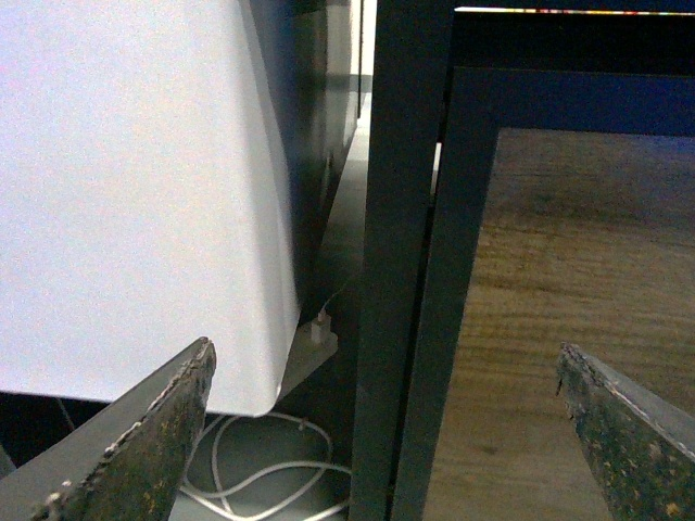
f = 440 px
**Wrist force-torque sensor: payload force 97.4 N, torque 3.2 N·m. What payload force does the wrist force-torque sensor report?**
97.4 N

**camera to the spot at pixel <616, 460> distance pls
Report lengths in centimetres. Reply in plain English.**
The depth is 8.1 cm.

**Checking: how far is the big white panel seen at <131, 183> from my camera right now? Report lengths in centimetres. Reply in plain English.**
23.8 cm, roughly.

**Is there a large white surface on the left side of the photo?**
Yes, a large white surface occupies the left side.

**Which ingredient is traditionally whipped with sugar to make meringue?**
Egg whites

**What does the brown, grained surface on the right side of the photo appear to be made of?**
Wood or a wood-like material

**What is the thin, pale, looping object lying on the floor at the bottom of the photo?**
A cable

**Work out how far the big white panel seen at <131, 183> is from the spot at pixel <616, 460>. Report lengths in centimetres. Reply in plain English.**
About 24.6 cm apart.

